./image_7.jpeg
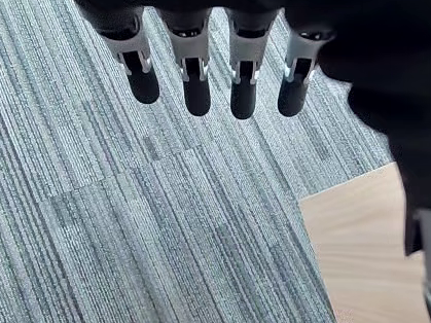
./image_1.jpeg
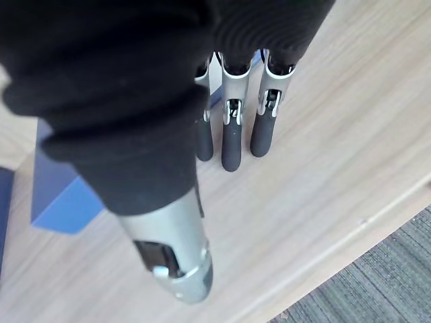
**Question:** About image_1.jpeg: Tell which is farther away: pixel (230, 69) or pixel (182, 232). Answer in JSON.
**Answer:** {"answer": "pixel (230, 69)"}

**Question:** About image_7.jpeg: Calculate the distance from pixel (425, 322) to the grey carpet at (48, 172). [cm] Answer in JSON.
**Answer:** {"answer_cm": 53.4}

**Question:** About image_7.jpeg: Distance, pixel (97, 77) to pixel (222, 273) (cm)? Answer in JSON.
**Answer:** {"answer_cm": 39.7}

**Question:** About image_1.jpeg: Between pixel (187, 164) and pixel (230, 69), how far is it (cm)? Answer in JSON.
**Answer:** {"answer_cm": 6.5}

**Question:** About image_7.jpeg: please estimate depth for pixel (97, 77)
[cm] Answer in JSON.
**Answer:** {"answer_cm": 56.2}

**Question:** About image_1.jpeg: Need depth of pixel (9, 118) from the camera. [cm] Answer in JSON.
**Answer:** {"answer_cm": 30.3}

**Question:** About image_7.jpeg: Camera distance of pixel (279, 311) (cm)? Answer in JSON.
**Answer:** {"answer_cm": 50.9}

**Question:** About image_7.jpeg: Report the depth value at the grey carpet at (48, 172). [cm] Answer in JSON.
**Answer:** {"answer_cm": 49.3}

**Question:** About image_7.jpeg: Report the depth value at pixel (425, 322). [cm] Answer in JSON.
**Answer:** {"answer_cm": 32.4}

